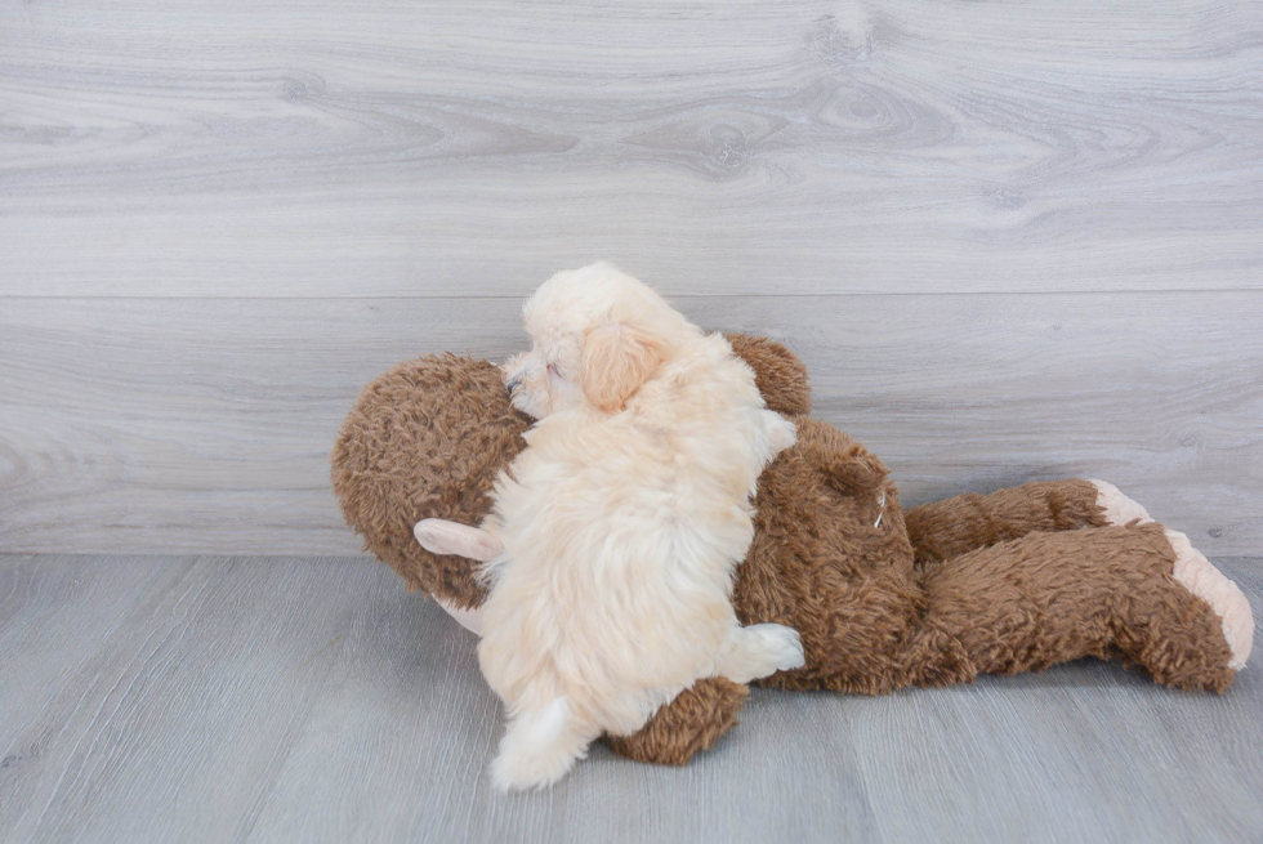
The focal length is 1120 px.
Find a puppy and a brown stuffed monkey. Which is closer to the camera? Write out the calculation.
Puppy: at (621, 523), depth ~ 58.0 cm
Brown stuffed monkey: at (816, 554), depth ~ 64.4 cm
Compare the depths: 58.0 < 64.4
Closer: puppy
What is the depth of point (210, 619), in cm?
75.2
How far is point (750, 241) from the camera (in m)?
0.73
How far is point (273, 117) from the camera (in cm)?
71.7
